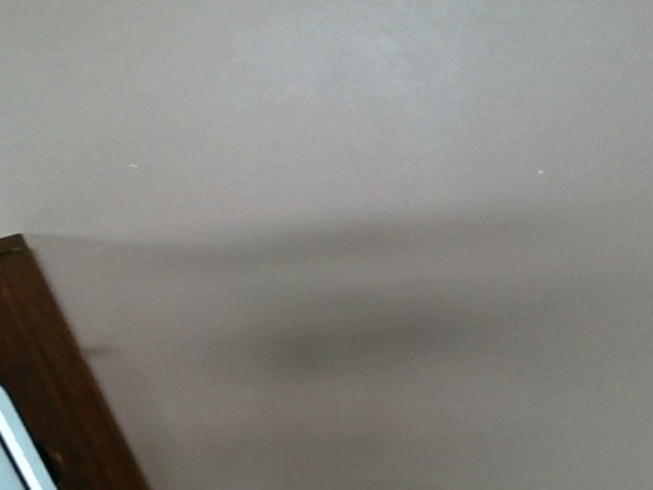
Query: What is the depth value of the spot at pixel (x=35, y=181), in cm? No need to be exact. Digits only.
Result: 51
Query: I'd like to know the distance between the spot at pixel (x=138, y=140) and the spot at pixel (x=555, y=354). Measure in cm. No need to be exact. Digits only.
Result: 39
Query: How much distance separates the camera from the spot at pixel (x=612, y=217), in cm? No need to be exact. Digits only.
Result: 48
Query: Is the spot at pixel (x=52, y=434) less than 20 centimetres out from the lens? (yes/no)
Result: No
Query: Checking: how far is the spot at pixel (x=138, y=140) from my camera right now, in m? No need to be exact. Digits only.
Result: 0.49
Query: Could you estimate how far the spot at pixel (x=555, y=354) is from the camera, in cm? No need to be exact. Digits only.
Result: 50
